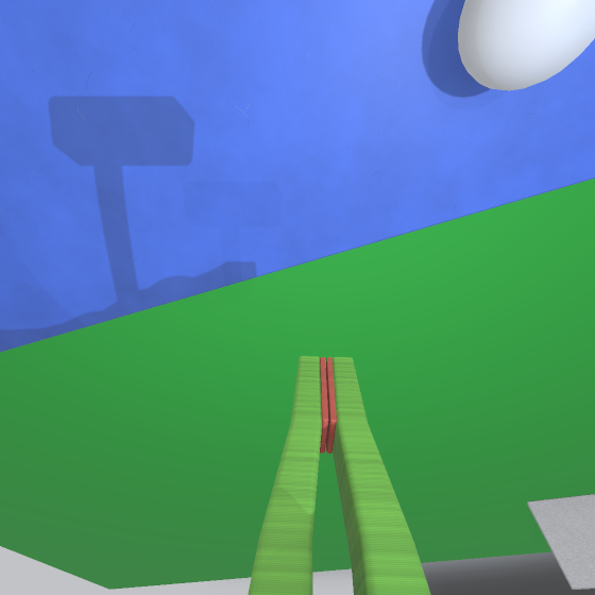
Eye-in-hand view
How much distance lies between point (206, 415) and the ball at (523, 39), point to point? Use inches. Leave out the unit. 78.3
What's the camera depth reading for the ball at (523, 39)? Use inches. Leave out the unit. 5.8
Is point (492, 85) located more distant from the camera compared to point (377, 299)? True or false? False.
How far does point (27, 228) lie from the point of view of this shot? Use inches. Leave out the unit. 10.7
Is point (206, 415) more than 40 inches from where the picture was taken? True or false? True.
Camera distance of point (457, 112)? Use inches. Leave out the unit. 8.5
Distance from camera to point (269, 116): does it exceed 5 inches? True or false? True.
